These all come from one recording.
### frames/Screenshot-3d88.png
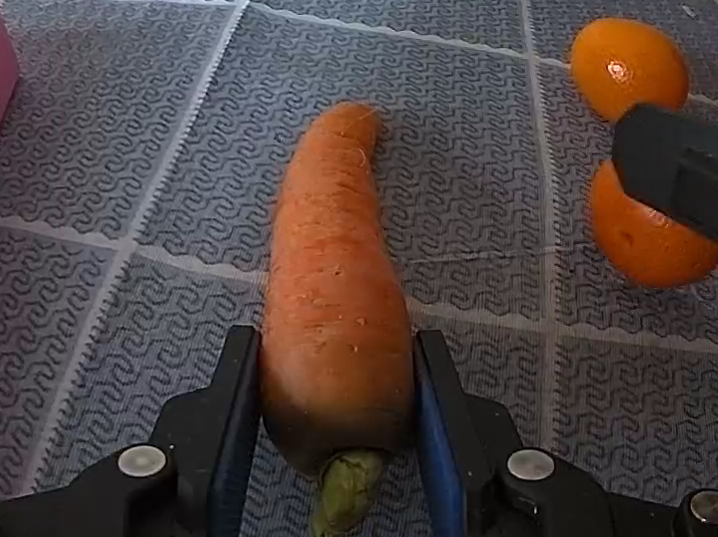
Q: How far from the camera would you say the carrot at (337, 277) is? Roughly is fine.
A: 11 centimeters
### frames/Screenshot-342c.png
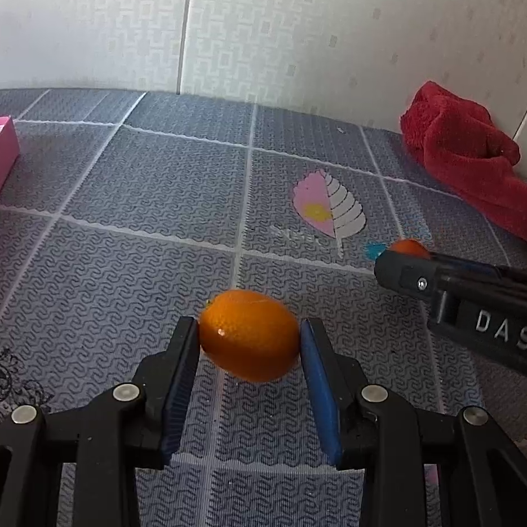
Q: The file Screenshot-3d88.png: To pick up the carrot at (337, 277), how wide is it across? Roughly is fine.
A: 3 centimeters
